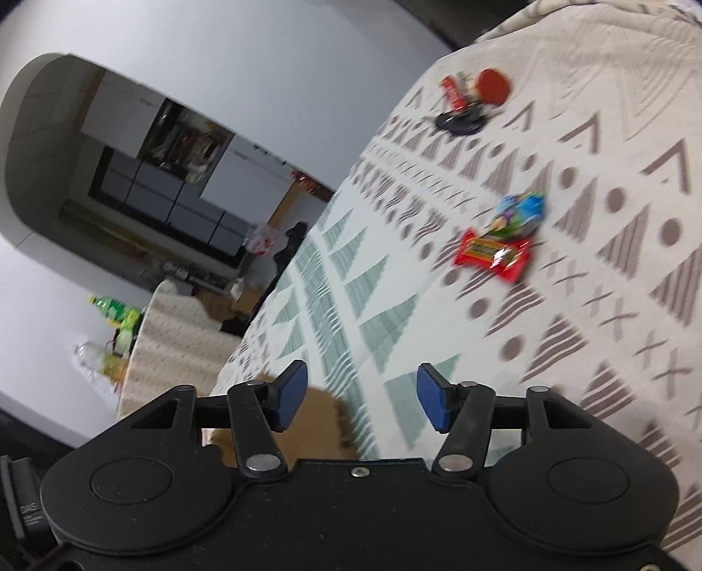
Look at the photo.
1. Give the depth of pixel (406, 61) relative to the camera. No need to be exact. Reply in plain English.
Around 117 centimeters.
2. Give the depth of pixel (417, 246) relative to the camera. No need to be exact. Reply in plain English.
Around 31 centimeters.
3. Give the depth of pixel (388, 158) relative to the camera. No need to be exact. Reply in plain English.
Around 44 centimeters.
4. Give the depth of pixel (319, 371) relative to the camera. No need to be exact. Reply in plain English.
Around 38 centimeters.
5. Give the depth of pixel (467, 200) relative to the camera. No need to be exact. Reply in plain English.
Around 28 centimeters.
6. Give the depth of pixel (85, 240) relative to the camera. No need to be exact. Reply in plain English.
Around 239 centimeters.
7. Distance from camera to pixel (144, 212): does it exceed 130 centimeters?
Yes.
